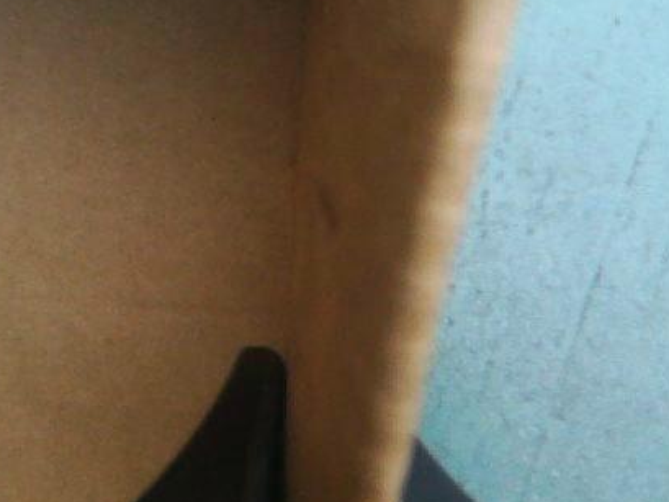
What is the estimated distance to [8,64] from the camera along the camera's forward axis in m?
0.166

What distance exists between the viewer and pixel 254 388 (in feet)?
0.344

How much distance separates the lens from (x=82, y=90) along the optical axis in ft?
0.552

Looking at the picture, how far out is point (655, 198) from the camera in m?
0.282

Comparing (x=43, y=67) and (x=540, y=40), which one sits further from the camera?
(x=540, y=40)

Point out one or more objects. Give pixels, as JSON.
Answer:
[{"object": "wall", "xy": [378, 136]}]

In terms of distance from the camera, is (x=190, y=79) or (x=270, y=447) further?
(x=190, y=79)

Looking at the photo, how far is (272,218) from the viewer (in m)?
0.176

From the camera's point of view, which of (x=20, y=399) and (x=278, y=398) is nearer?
(x=278, y=398)

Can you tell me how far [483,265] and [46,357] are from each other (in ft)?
0.499

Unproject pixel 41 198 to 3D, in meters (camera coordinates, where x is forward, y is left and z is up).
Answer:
(0.175, 0.064, 0.011)

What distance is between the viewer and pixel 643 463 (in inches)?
10.71

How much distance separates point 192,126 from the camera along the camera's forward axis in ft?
0.561

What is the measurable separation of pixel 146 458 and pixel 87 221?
5.8cm

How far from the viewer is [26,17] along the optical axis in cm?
16.4

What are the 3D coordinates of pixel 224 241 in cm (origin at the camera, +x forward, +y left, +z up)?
(17.8, 2.4, 0.2)

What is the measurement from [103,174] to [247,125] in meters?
0.034

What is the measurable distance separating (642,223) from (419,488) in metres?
0.219
